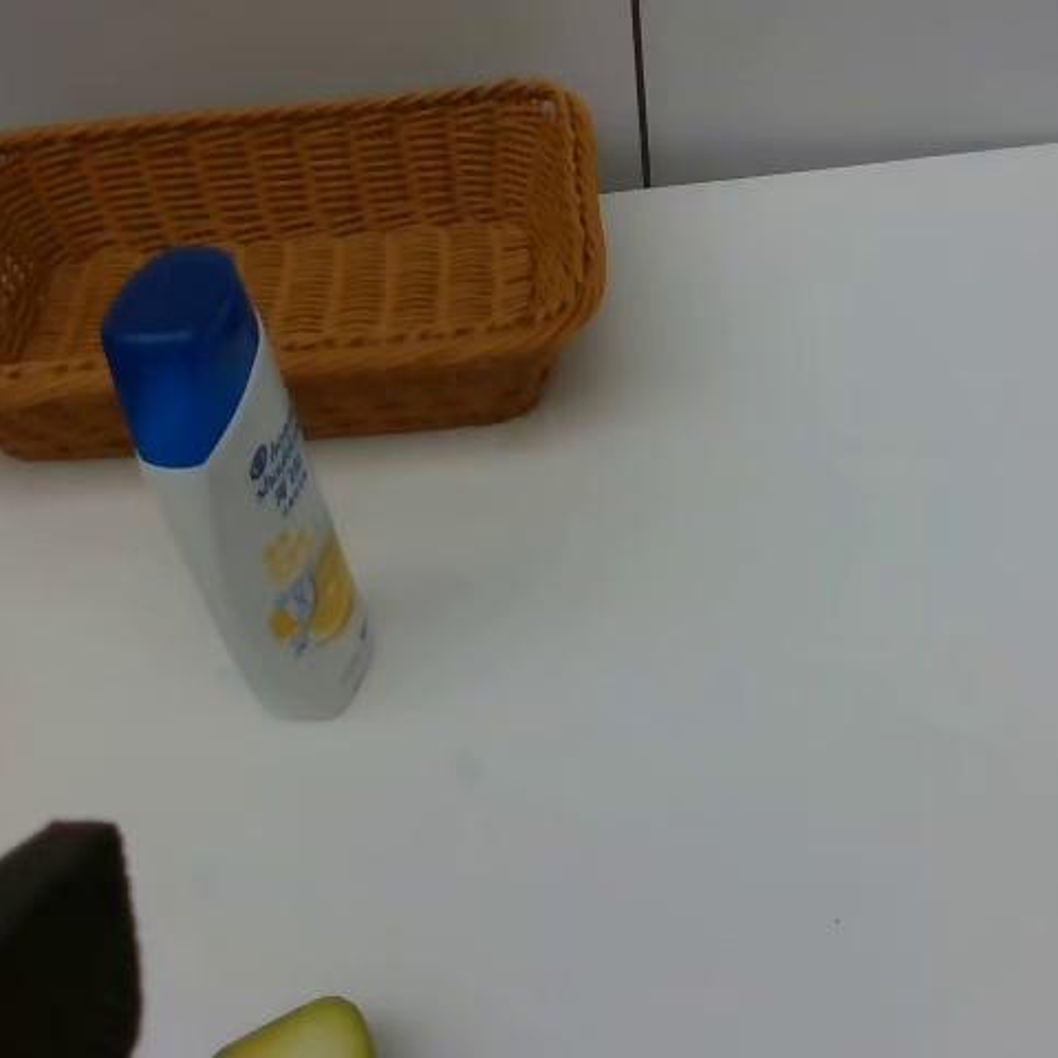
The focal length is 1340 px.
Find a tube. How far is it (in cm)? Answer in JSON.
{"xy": [245, 510], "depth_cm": 39.2}
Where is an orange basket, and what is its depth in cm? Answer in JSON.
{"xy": [267, 245], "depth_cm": 68.7}
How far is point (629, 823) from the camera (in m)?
0.437
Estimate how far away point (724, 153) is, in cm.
72.0
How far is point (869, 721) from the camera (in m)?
0.457
